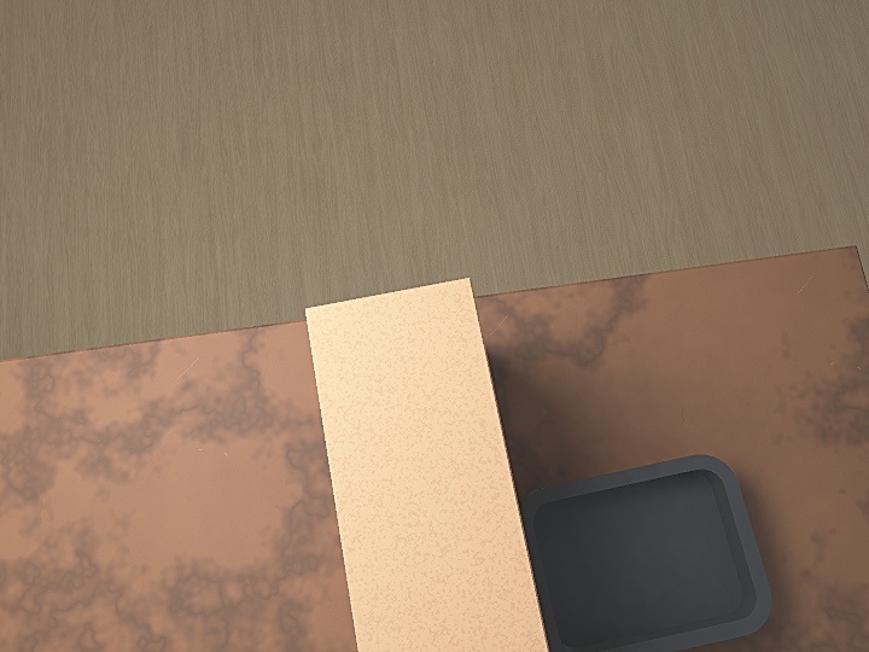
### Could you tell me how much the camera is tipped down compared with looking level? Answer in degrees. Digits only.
76

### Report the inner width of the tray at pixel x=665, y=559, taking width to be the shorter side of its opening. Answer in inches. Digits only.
3.4

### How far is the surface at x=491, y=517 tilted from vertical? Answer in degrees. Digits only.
90

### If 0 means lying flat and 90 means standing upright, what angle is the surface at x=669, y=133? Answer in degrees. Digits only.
0

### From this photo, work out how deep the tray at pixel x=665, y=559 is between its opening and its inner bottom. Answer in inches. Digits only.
0.9

